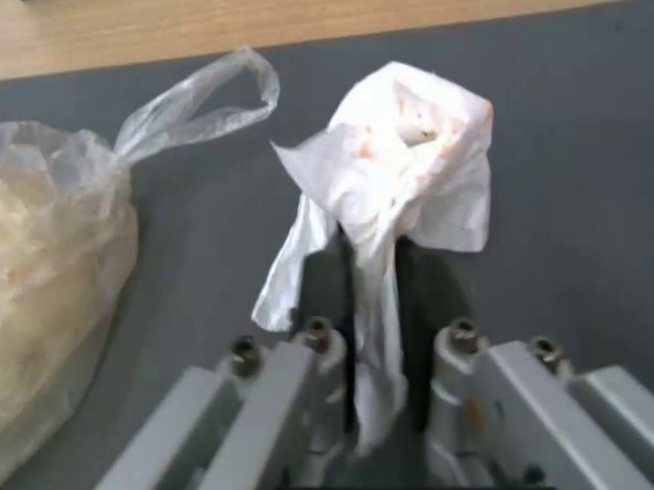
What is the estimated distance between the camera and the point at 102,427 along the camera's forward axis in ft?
0.399

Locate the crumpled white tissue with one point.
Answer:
(397, 177)

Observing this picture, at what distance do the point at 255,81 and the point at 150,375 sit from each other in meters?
0.130

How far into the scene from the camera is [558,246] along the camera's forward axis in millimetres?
137

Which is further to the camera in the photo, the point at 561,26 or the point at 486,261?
the point at 561,26

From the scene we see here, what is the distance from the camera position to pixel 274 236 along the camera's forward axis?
15.3 centimetres

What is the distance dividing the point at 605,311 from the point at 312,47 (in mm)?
176

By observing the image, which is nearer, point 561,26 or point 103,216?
point 103,216

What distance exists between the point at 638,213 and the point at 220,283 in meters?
0.169

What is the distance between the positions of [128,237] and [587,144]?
204mm

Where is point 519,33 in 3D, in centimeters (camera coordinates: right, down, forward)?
(11.2, -9.2, 20.7)

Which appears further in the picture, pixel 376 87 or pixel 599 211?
pixel 599 211

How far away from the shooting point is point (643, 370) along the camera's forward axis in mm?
112

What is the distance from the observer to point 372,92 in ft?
0.374

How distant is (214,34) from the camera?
23.9 centimetres

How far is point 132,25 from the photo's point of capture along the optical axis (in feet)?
0.842

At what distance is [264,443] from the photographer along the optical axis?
61mm

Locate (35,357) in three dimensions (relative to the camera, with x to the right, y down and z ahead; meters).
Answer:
(-0.092, 0.027, 0.117)
